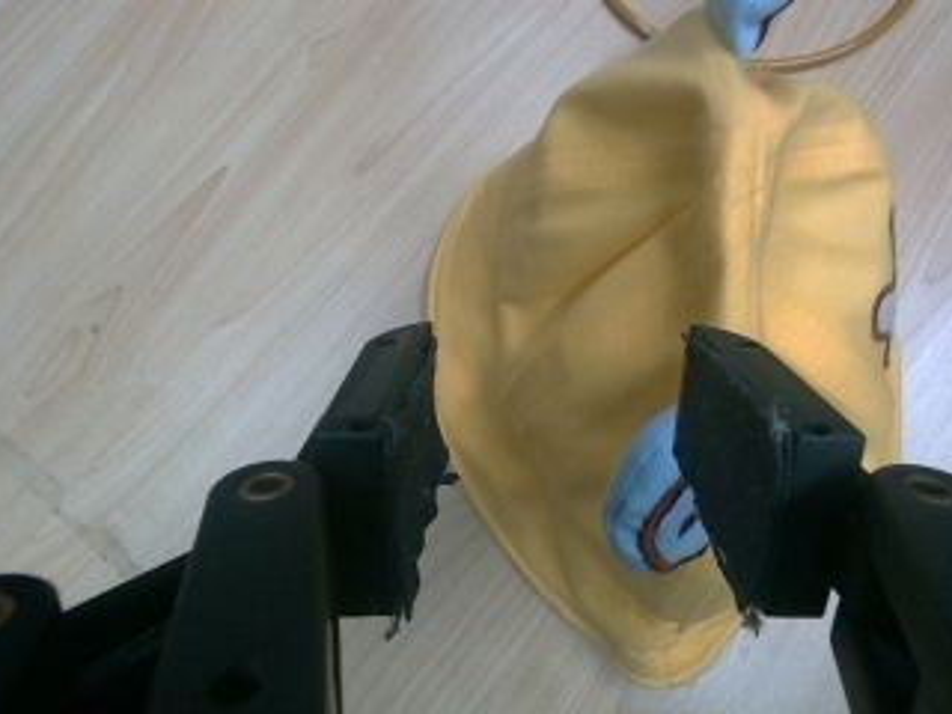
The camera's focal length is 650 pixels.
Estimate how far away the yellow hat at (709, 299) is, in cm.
21.3
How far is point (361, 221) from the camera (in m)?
0.290
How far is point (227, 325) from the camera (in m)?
0.285
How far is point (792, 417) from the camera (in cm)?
7.5
